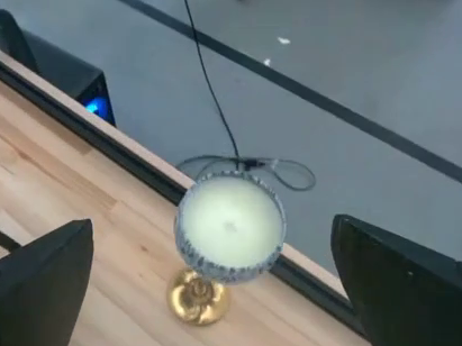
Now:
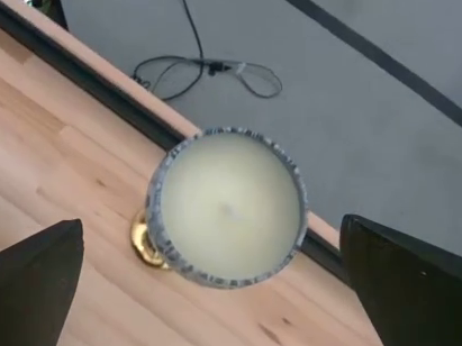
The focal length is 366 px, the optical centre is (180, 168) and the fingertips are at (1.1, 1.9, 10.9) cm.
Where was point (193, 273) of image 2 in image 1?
[204, 262]
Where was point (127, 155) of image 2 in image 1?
[167, 227]
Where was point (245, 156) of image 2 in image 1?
[244, 192]
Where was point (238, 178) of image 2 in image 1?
[239, 206]
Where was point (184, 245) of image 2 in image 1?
[199, 243]
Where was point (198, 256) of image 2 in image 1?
[208, 251]
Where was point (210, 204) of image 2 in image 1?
[218, 220]
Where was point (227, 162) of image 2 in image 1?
[230, 195]
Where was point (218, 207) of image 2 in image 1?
[224, 223]
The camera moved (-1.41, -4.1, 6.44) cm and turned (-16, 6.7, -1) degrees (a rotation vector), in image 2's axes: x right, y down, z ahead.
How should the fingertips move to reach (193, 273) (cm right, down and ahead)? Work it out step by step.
Match in image 1: (204, 262)
Lens distortion: small
With the camera's turn undone = (204, 262) rotated by (16, -6.7, 1) degrees = (160, 158)
Parallax in y = 158 − 273 = -115 px
Pixels from centre = 158 − 168 = -10 px
Depth = (focal length × move down − pixels from centre × move ahead) ÷ parallax = (366 × (-4.1) − (-10) × 6.44) ÷ (-115) = (-1500.6 − (-64.4)) ÷ (-115) = -1436.2 ÷ (-115) = 12.5 cm
Right of the camera = (x − centre x) × depth ÷ focal length = (193 − 180) × 12.5 ÷ 366 = 0.4 cm
Down from the camera = (y − centre y) × depth ÷ focal length = (273 − 168) × 12.5 ÷ 366 = 3.6 cm
Offset = (right, down, depth) − fingertips = (0.4, 3.6, 12.5) − (1.1, 1.9, 10.9) = (-0.7, 1.7, 1.6) cm
Between the fingers? no
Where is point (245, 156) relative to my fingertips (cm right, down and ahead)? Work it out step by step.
Match in image 1: (244, 192)
Lens distortion: small
With the camera's turn undone = (244, 192) rotated by (16, -6.7, 1) degrees = (202, 90)
Parallax in y = 90 − 156 = -66 px
Pixels from centre = 90 − 168 = -78 px
Depth = (focal length × move down − pixels from centre × move ahead) ÷ parallax = (366 × (-4.1) − (-78) × 6.44) ÷ (-66) = (-1500.6 − (-502.32)) ÷ (-66) = -998.28 ÷ (-66) = 15.1 cm
Right of the camera = (x − centre x) × depth ÷ focal length = (245 − 180) × 15.1 ÷ 366 = 2.7 cm
Down from the camera = (y − centre y) × depth ÷ focal length = (156 − 168) × 15.1 ÷ 366 = -0.5 cm
Offset = (right, down, depth) − fingertips = (2.7, -0.5, 15.1) − (1.1, 1.9, 10.9) = (1.6, -2.4, 4.2) cm
Between the fingers? no
